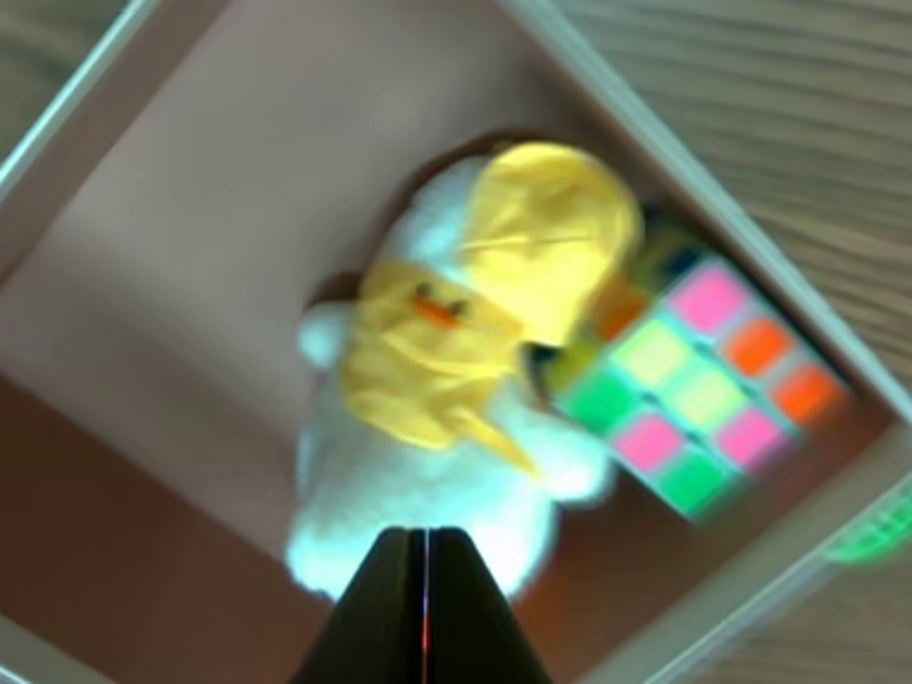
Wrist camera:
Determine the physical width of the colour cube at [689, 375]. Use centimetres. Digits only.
6.3
